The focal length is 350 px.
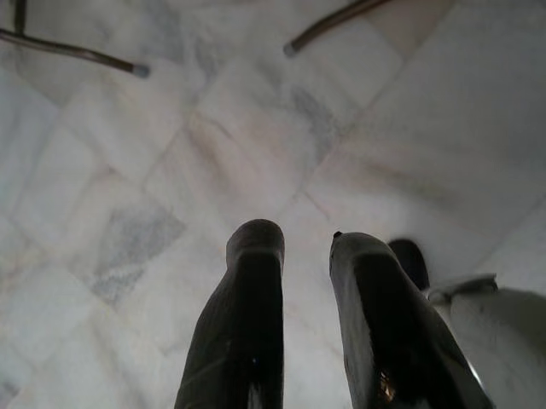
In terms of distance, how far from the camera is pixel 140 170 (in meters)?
0.75

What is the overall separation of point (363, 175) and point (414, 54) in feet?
0.78

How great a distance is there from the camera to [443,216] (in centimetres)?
61.5

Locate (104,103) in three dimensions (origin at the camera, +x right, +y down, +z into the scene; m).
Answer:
(-0.394, -0.230, 0.798)

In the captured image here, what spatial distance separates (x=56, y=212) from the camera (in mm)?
807

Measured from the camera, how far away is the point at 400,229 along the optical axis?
627mm

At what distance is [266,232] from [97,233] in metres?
0.79

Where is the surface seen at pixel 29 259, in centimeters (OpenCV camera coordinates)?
(-58.1, 13.3, 81.5)

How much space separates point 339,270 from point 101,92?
2.867ft

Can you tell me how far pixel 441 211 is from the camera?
2.020ft

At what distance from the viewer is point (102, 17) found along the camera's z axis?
0.81m

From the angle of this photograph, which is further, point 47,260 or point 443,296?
point 47,260

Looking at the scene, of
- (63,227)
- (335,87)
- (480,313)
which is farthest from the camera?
(63,227)

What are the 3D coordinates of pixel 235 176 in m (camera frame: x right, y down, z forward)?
(-0.080, -0.053, 0.698)

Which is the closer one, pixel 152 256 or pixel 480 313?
pixel 480 313

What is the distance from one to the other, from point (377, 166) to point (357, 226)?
0.12 meters

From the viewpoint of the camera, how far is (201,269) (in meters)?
0.70

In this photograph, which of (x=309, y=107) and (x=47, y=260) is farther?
(x=47, y=260)

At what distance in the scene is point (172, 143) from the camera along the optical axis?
73.5 centimetres

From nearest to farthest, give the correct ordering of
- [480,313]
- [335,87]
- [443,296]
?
[480,313]
[443,296]
[335,87]

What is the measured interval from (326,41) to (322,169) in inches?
9.70

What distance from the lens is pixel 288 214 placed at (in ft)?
2.20

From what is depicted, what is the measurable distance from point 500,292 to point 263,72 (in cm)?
58.0
